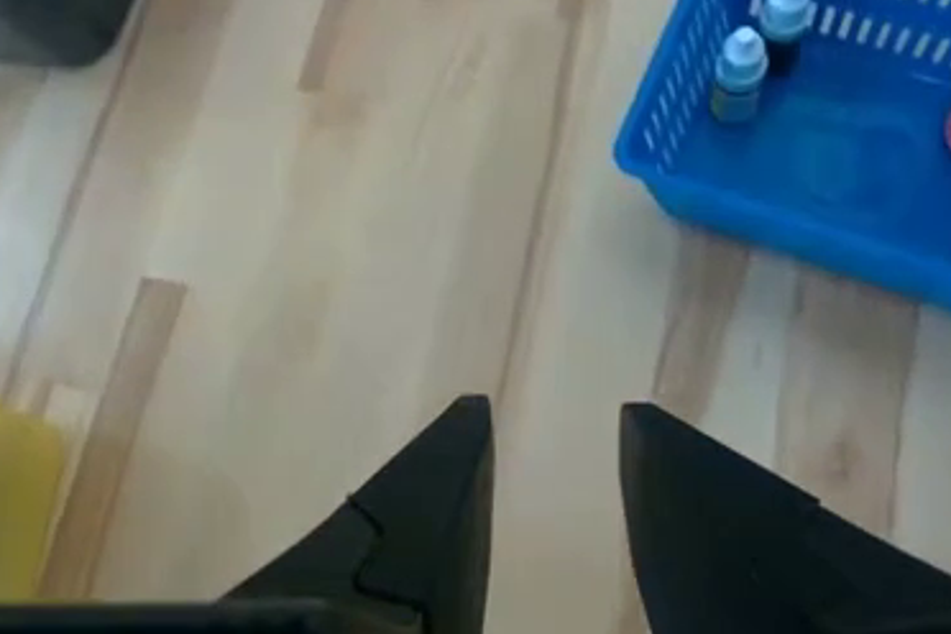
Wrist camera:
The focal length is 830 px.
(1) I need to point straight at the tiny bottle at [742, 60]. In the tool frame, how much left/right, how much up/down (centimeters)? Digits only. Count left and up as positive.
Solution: -8, 3
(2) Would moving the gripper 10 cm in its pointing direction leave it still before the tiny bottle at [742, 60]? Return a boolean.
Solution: true
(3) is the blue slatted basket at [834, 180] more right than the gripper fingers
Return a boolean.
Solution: true
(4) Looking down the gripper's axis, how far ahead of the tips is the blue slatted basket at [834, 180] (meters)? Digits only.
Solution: 0.21
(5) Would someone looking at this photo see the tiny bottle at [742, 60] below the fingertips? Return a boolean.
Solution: false
